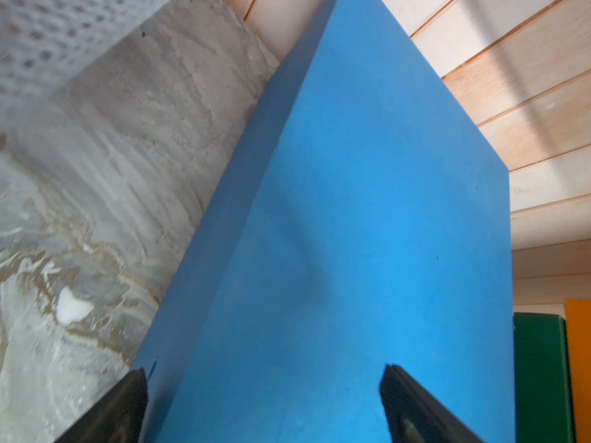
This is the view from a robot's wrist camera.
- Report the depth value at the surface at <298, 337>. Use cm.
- 10.6 cm or so.
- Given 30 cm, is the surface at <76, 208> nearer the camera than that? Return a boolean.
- True
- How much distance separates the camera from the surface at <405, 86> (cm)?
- I'd estimate 20.5 cm.
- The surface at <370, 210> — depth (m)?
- Estimated at 0.147 m.
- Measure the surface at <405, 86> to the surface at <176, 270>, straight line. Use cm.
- 21.4 cm or so.
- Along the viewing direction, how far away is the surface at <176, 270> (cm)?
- I'd say 19.3 cm.
